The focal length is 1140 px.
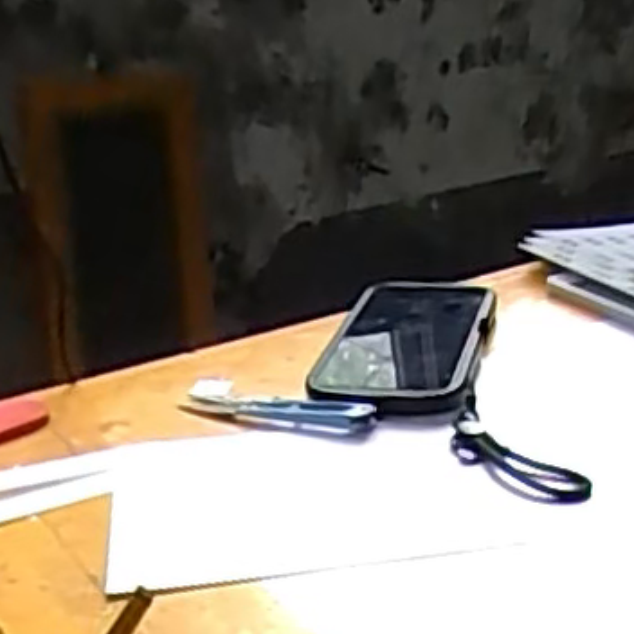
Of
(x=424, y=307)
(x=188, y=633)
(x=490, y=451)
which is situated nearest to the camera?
(x=188, y=633)

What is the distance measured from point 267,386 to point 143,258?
110.8 cm

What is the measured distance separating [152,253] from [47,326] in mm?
250

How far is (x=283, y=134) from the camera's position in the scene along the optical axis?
1.709m

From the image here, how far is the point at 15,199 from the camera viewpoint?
1.380 metres

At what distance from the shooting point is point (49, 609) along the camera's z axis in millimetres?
427

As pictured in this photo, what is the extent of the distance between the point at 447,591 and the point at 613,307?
0.276 meters

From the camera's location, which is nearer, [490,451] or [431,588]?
[431,588]

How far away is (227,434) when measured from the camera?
55.3cm

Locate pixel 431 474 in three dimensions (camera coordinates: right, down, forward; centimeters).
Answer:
(5.2, 7.2, 51.9)

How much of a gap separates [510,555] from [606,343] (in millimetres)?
235

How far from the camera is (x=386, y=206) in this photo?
1.871 metres

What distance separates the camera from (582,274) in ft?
2.341

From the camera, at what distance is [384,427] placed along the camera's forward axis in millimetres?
547

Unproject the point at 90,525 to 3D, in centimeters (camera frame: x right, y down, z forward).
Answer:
(-9.3, 8.6, 47.9)

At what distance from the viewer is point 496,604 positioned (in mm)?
444

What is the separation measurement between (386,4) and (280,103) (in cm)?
23.9

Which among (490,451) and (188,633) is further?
(490,451)

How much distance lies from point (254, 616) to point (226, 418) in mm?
164

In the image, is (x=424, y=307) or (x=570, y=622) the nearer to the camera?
(x=570, y=622)

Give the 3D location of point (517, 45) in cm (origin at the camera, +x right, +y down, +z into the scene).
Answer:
(32.7, -44.2, 185.5)

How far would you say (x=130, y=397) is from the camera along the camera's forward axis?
1.958 ft

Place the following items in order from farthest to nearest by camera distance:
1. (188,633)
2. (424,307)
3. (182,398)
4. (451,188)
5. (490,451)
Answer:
(451,188) → (424,307) → (182,398) → (490,451) → (188,633)
